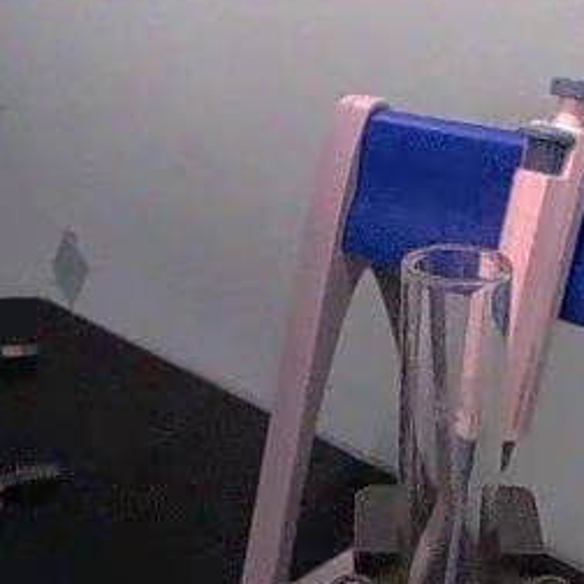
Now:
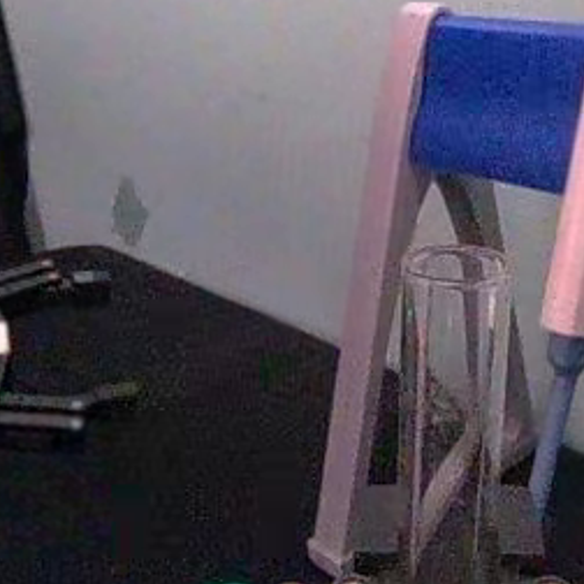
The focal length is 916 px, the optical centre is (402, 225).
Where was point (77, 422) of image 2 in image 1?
out of view
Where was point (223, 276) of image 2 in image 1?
[160, 337]
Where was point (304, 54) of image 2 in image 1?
[251, 124]
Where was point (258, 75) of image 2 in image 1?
[204, 141]
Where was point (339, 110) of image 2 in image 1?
[282, 181]
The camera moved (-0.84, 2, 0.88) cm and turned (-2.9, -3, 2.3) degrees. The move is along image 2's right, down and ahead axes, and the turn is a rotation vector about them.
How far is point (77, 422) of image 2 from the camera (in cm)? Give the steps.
In image 1: out of view, so can't triangulate
Estimated depth ≈ 38.9 cm
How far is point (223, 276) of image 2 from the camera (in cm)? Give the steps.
In image 1: (160, 337)
Lens distortion: small
Without the rotation = (160, 337) rotated by (2.9, 3, -2.3) degrees = (215, 298)
Shift in y = 298 - 276 = 22 px
Pixels from centre = 298 - 225 = 73 px
Depth = (focal length * move down - pixels from centre * move ahead) / shift = (916 * 2 - 73 * 0.88) / 22 = (1832 - 64.24) / 22 = 1767.76 / 22 = 80.4 cm
